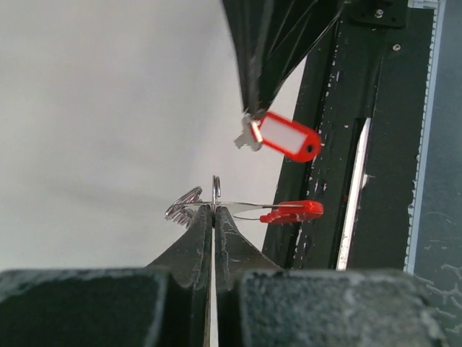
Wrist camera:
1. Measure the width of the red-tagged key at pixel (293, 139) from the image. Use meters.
0.022 m.
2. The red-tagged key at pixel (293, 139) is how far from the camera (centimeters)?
20.5 cm.
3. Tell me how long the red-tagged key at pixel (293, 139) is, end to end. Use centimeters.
4.3 cm.
